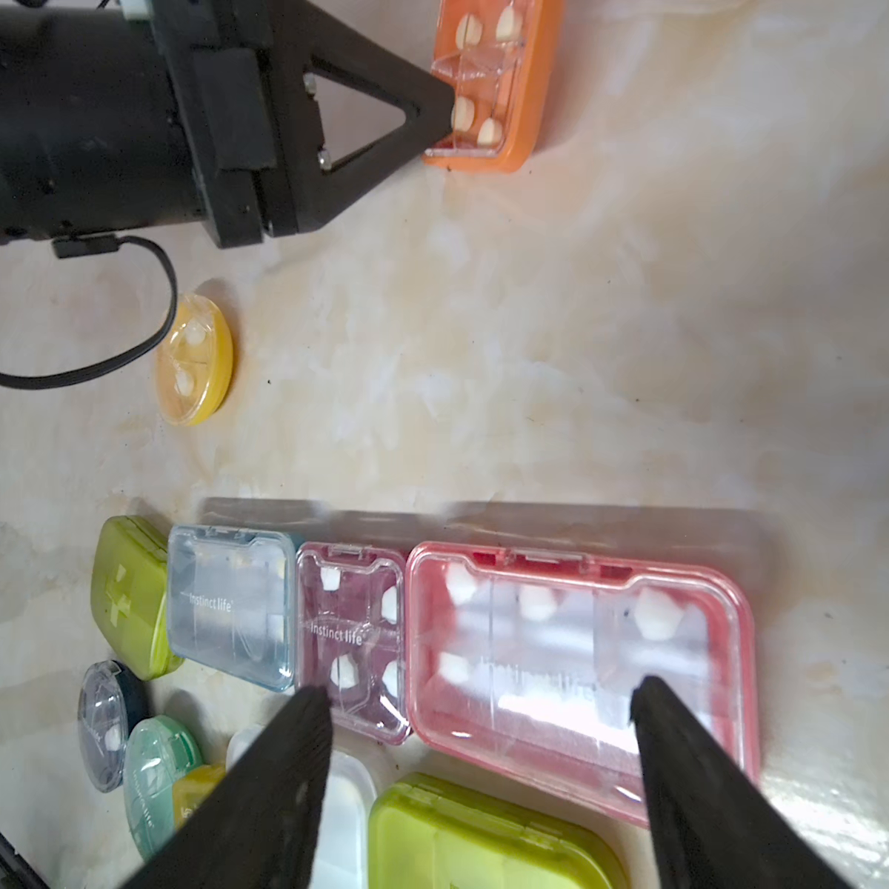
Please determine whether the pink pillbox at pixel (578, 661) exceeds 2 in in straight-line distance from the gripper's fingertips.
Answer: yes
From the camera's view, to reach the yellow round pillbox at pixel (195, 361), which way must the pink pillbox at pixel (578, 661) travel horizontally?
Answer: left
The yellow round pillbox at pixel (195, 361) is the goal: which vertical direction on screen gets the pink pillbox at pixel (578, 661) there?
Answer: up
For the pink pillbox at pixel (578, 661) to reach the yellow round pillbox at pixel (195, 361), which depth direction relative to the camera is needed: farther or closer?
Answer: farther
